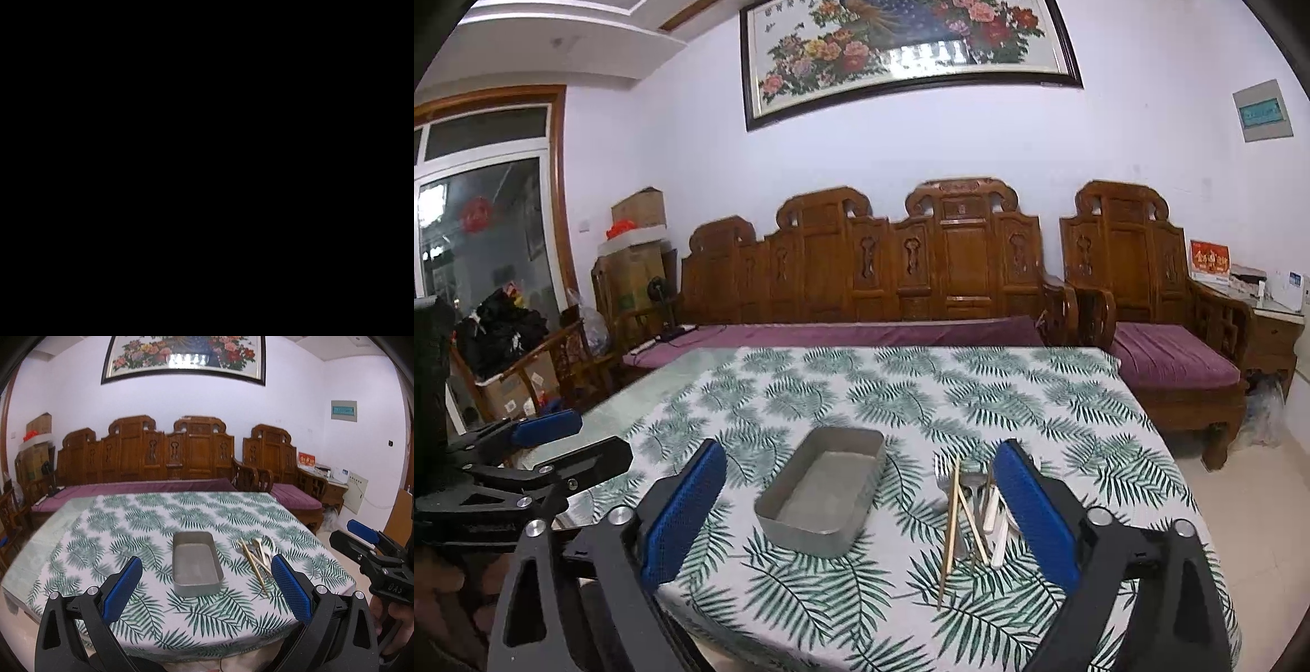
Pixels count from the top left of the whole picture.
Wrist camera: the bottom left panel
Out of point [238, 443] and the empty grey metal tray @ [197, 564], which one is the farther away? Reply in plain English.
Of point [238, 443] and the empty grey metal tray @ [197, 564], the one with the larger depth is point [238, 443].
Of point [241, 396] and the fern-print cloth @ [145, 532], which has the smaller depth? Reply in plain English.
Comparing point [241, 396] with the fern-print cloth @ [145, 532], the nearer to the camera is the fern-print cloth @ [145, 532].
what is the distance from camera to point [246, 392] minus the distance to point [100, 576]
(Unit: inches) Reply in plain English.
Subtracting the depth of point [100, 576] from that of point [246, 392] gives 37.8 inches.
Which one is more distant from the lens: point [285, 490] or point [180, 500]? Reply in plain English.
In this photo, of point [285, 490] and point [180, 500], the more distant one is point [285, 490].
